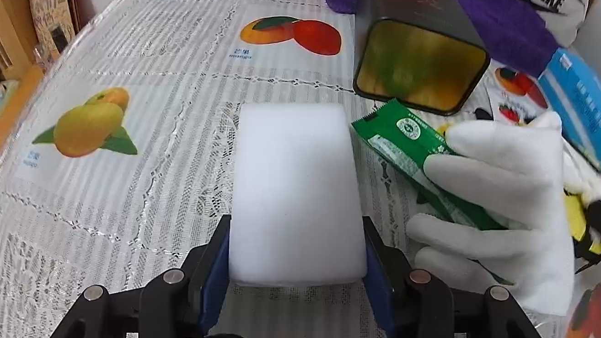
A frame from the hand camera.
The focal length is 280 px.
Q1. What's the grasp width for the white sponge block at (295,210) in inches? Answer in JSON.
A1. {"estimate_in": 1.9}

Q2. Distance of the purple towel at (517,39) from the lens in inches? Answer in JSON.
A2. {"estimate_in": 8.3}

